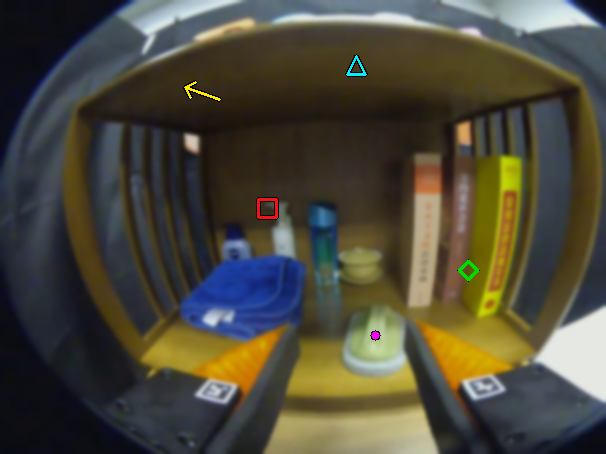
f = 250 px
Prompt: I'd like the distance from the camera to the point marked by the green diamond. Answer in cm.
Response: 32.8 cm

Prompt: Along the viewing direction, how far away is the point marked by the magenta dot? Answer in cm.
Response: 24.1 cm

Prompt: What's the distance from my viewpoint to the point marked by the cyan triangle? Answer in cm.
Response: 20.2 cm

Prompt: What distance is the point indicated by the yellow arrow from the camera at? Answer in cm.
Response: 21.9 cm

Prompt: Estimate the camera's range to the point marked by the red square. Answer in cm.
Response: 52.6 cm

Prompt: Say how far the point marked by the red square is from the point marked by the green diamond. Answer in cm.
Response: 41.5 cm

